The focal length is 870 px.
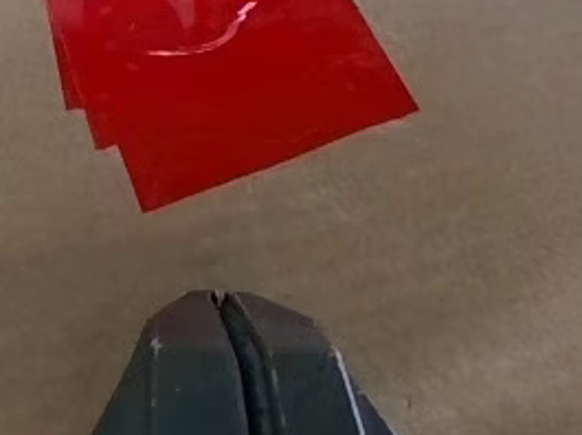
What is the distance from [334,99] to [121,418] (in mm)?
71

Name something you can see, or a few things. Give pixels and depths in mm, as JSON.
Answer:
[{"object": "red tape", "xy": [211, 45], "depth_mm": 130}]

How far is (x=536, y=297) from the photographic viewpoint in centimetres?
11.3

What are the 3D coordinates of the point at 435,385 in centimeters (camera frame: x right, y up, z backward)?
(1.6, -2.0, -10.3)

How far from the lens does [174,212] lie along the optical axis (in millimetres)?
112

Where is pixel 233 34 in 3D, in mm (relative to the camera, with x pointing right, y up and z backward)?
(-9, 27, -132)

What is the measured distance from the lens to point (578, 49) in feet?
0.442

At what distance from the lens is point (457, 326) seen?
10.8 cm

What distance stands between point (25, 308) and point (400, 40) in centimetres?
7.0

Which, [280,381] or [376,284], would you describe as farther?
[376,284]

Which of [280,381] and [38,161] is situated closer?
[280,381]

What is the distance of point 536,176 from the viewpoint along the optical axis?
0.122m

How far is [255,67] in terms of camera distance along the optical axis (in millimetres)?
128

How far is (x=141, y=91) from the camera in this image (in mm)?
123

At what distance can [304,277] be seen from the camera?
109 millimetres

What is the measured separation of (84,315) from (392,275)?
0.039 metres
